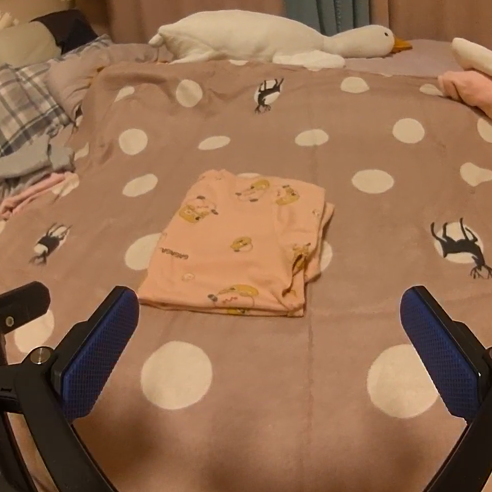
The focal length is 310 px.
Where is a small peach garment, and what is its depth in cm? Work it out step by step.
Pixel: (240, 248)
Edges: (161, 235), (319, 255)
Apparent size = sqrt((319 - 161)**2 + (255 - 235)**2) = 159 px
Actual size ~ 18.4 cm
Distance from the camera = focal length * actual size / apparent size = 310 * 18.4 / 159 = 35.9 cm
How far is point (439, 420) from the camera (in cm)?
17.7
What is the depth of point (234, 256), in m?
0.335
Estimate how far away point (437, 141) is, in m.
0.548
